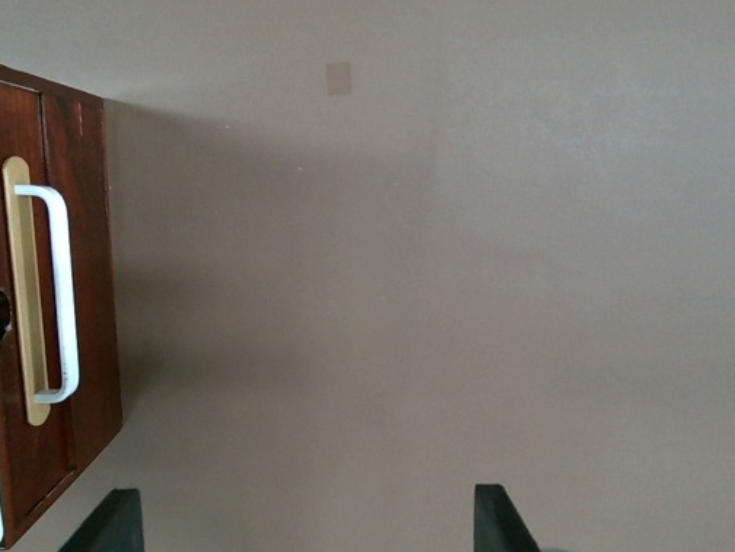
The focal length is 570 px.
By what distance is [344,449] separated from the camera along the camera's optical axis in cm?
61.3

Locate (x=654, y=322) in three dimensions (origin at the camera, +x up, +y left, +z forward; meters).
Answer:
(-0.049, -0.297, 0.593)

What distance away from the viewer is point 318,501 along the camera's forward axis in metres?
0.624

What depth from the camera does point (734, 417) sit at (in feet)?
2.010

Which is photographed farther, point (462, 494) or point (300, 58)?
point (462, 494)

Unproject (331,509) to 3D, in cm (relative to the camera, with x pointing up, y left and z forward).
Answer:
(-26.1, 4.1, 62.5)

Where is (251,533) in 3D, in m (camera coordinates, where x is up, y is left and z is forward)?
(-0.293, 0.133, 0.630)

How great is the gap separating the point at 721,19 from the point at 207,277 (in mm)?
551

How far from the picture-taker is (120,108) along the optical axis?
547 millimetres

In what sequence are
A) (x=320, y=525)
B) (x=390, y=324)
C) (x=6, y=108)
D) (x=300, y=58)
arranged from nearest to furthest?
1. (x=6, y=108)
2. (x=300, y=58)
3. (x=390, y=324)
4. (x=320, y=525)

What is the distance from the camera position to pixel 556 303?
1.929 ft

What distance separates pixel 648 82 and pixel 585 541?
19.37 inches

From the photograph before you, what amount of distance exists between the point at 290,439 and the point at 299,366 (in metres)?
0.084

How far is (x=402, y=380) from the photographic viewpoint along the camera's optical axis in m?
0.600

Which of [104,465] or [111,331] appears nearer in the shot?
[111,331]

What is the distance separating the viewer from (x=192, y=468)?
615 millimetres

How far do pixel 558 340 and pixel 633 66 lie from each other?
0.276 metres

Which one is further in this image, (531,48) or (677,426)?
(677,426)

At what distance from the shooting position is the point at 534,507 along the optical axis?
629mm

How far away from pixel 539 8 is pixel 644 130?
15.5 centimetres

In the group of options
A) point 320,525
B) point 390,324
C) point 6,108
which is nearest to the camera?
point 6,108

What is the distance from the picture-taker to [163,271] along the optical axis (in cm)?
57.5

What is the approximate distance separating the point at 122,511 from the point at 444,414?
19.87 inches
